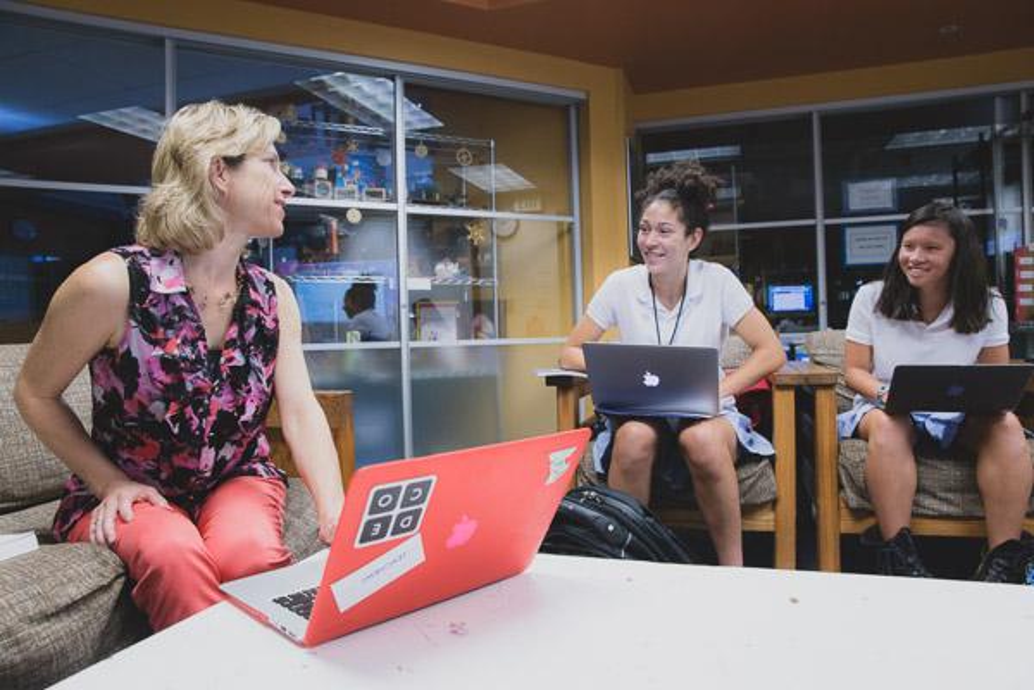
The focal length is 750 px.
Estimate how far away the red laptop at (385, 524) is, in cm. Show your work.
Edges: (221, 591), (579, 464)
Real size ≈ 37.6 cm
Size in the image = √((579 − 221)² + (591 − 464)²) = 380 px
Distance from the camera = focal length × real size / size in the image = 750 × 37.6 / 380 = 74.2 cm
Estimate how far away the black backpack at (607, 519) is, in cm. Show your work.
Edges: (541, 546), (692, 558)
Real size ≈ 31.4 cm
Size in the image = √((692 − 541)² + (558 − 546)²) = 151 px
Distance from the camera = focal length × real size / size in the image = 750 × 31.4 / 151 = 156.0 cm
